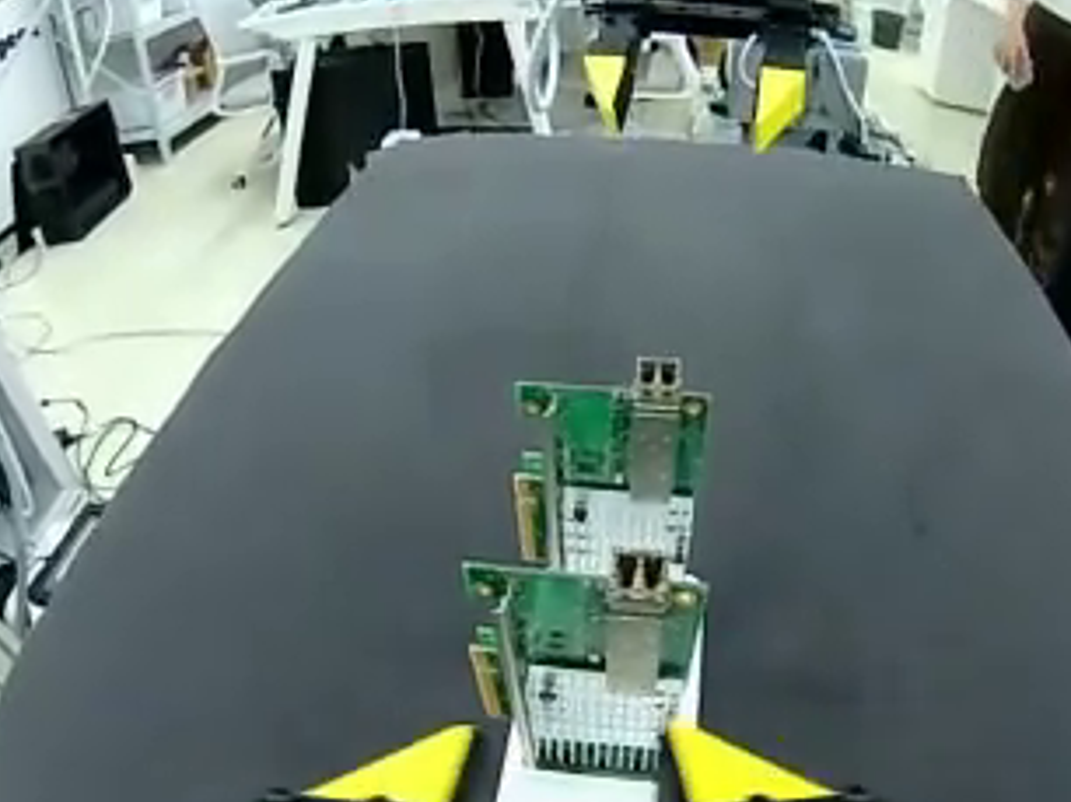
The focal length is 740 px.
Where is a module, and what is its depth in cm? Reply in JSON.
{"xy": [610, 488], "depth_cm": 26.9}
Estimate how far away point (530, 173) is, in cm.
71.9
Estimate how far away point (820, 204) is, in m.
0.66
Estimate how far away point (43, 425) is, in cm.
130.2
